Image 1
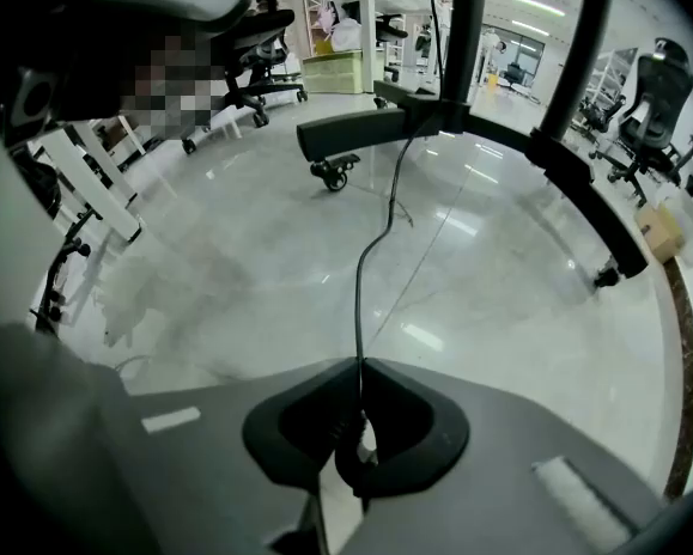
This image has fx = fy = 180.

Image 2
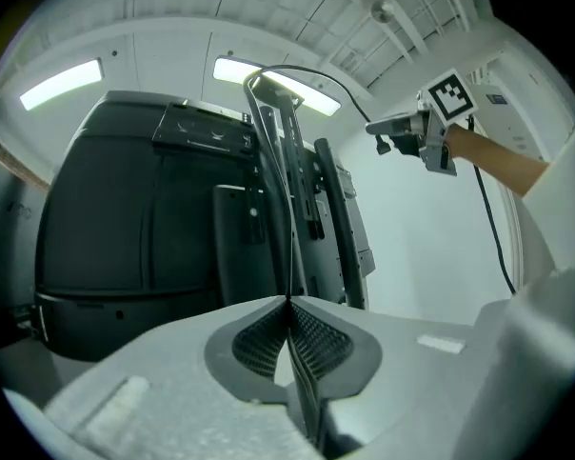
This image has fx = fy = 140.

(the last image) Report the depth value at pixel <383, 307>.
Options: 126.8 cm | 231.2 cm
126.8 cm

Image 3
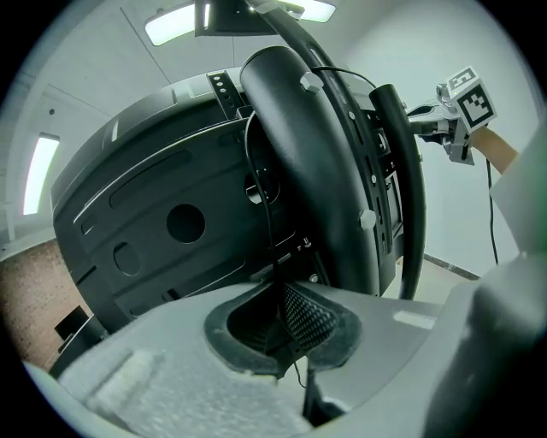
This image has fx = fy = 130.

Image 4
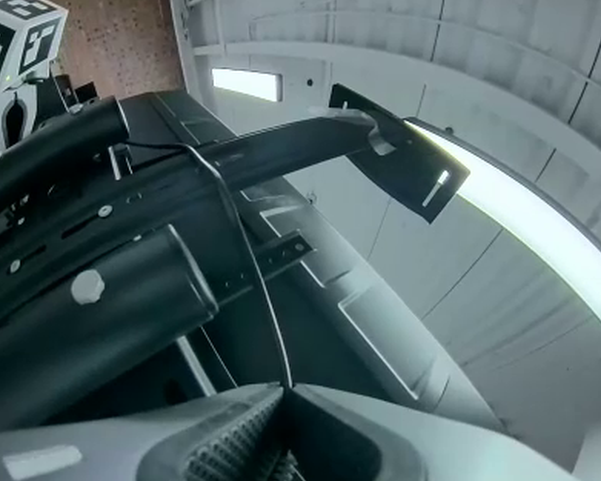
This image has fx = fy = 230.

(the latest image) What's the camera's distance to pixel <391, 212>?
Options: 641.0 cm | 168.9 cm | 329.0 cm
168.9 cm

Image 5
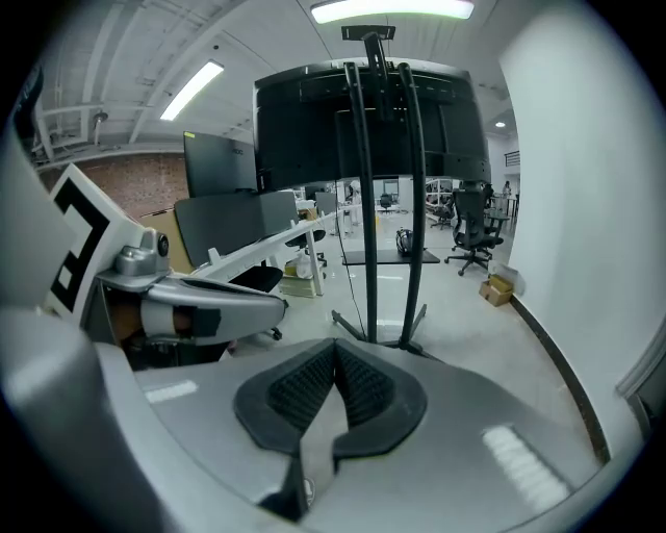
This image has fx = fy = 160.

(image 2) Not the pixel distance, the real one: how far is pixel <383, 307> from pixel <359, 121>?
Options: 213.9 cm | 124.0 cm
213.9 cm

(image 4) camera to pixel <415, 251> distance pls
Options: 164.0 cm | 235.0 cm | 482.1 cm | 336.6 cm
164.0 cm

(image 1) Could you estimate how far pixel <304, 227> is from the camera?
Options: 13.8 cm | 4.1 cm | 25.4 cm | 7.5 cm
25.4 cm

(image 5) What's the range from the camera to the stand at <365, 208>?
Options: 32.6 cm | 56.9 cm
56.9 cm

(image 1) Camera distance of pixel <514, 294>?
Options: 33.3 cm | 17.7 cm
17.7 cm

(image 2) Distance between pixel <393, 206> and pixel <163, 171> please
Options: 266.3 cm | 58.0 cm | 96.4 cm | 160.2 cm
160.2 cm

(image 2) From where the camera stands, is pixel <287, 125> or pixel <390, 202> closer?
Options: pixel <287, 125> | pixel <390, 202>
pixel <287, 125>

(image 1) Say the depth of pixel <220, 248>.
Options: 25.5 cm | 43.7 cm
25.5 cm

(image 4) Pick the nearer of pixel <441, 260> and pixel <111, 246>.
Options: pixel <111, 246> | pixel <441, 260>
pixel <111, 246>

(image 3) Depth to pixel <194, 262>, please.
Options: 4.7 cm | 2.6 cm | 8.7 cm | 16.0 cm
8.7 cm

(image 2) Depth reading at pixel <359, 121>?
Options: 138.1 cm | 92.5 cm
138.1 cm

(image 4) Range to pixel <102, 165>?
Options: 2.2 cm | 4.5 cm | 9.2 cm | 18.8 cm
18.8 cm

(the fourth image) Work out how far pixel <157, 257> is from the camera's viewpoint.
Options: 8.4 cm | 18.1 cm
8.4 cm

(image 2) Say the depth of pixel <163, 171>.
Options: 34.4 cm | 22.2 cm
22.2 cm

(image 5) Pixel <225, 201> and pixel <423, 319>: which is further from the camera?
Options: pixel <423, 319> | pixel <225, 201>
pixel <423, 319>

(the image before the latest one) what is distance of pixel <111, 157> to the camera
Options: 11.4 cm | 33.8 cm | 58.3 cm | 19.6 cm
19.6 cm

